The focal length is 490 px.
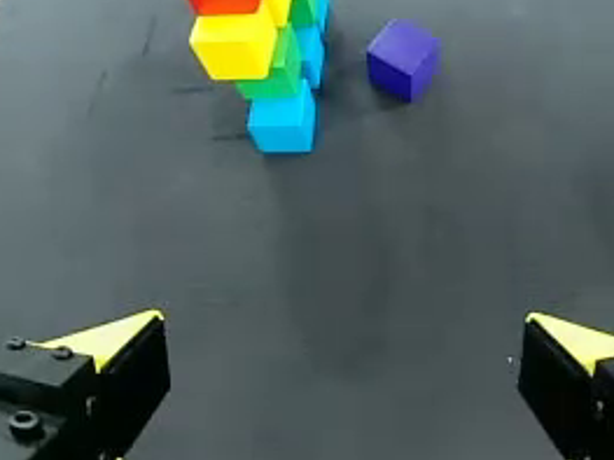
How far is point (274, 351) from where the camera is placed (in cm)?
24.7

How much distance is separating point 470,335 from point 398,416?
2.10 inches

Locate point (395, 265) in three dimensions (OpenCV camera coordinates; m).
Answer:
(0.045, 0.018, 0.249)

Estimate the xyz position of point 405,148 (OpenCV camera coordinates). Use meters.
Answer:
(0.054, -0.045, 0.267)

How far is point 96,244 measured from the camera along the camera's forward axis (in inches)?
11.24

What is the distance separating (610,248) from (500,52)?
13.8cm

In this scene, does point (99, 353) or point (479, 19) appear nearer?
point (99, 353)

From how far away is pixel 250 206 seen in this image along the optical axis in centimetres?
27.4

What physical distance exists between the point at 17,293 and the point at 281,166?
196 mm

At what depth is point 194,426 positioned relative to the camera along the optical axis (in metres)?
0.241

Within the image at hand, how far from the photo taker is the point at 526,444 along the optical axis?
0.680 ft

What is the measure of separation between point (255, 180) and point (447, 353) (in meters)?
0.140

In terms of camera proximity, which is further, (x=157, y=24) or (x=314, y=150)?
(x=157, y=24)

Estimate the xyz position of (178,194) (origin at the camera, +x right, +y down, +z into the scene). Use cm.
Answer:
(-7.6, -1.9, 28.5)

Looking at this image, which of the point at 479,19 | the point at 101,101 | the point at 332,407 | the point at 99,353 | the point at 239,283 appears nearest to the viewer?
the point at 99,353

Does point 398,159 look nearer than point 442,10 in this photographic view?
Yes

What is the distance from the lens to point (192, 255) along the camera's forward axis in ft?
0.891

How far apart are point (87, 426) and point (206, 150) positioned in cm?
23.2

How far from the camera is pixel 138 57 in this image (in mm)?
327

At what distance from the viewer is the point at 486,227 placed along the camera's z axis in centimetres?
24.4

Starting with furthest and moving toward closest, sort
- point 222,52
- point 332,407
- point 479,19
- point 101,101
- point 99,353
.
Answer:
point 101,101 → point 479,19 → point 332,407 → point 222,52 → point 99,353

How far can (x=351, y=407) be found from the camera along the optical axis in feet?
0.758

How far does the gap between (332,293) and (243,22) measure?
138 mm
